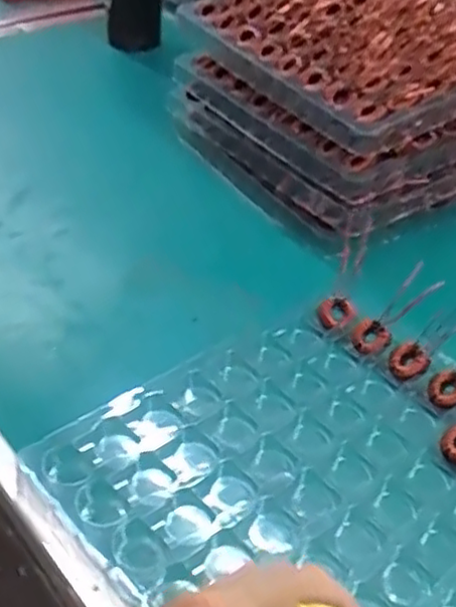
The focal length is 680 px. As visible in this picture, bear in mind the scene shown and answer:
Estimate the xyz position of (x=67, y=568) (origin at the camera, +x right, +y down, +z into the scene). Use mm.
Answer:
(-92, 152, 369)

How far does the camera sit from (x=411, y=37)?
0.65 meters

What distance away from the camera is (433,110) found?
1.901 ft

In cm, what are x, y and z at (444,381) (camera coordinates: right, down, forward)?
(14.7, 5.5, 46.7)

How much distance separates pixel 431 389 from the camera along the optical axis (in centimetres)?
46.7

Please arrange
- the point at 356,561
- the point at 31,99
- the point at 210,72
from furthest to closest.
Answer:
the point at 31,99
the point at 210,72
the point at 356,561

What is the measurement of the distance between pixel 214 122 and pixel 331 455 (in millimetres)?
427

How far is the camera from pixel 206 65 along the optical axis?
71.7 cm

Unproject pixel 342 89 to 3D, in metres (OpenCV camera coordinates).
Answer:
(0.094, -0.173, 0.594)

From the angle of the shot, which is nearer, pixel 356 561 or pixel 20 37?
pixel 356 561

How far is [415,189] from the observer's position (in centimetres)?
62.3

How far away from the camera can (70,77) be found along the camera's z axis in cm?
96.3

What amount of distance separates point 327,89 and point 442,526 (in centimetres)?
37.0

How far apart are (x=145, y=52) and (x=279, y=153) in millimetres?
409

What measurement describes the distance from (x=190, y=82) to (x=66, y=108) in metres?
0.27

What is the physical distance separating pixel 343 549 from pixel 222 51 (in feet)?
1.67

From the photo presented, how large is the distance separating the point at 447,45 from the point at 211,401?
398 mm

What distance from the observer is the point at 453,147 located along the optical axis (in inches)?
24.55

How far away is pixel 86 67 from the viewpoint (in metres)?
0.97

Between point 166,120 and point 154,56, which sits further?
point 154,56

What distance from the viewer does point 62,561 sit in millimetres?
373

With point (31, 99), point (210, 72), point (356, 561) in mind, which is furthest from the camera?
point (31, 99)
